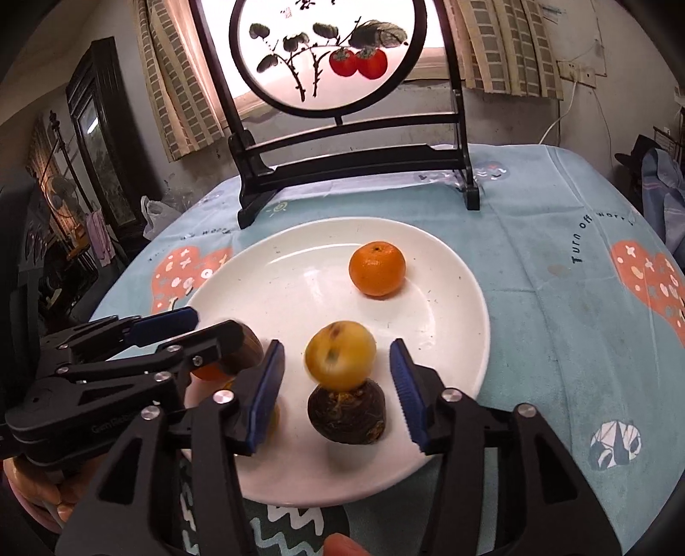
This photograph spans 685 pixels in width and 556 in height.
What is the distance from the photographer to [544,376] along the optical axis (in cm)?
12.7

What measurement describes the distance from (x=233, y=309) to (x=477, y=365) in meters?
0.220

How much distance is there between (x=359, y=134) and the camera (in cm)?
89.1

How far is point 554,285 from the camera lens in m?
0.167

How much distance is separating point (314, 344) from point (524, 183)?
1.214ft

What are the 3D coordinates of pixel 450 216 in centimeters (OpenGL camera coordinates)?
(13.4, 7.6, -29.1)

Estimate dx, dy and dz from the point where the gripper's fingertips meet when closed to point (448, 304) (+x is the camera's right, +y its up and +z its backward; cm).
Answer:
(7.9, 1.8, -5.4)

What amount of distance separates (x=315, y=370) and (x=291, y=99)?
378mm

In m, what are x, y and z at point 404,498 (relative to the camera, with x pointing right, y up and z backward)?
(0.037, -0.123, -0.106)

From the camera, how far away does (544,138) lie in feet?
1.970

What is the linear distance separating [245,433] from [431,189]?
1.198ft

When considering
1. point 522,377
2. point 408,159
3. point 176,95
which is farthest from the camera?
point 176,95

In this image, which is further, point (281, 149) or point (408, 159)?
point (281, 149)

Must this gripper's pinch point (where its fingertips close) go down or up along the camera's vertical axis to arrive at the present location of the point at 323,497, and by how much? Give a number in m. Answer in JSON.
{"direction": "down", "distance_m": 0.065}

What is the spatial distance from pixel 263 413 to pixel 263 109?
3.742 feet

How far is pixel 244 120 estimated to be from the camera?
3.066 feet

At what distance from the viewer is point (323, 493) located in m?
0.096

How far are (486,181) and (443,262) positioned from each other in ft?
0.740

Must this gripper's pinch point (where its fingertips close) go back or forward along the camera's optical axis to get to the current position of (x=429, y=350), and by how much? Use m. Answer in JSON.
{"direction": "forward", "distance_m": 0.038}

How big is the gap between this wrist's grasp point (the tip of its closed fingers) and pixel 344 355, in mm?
2

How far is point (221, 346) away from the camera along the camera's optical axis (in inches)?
5.23

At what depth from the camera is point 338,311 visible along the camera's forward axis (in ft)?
0.714

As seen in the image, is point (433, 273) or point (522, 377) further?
point (433, 273)

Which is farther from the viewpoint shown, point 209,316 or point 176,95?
point 176,95

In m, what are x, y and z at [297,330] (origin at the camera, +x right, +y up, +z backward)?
(-0.035, -0.042, -0.213)

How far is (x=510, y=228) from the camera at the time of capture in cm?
23.8

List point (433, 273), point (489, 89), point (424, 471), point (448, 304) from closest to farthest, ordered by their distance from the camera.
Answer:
point (424, 471), point (448, 304), point (433, 273), point (489, 89)
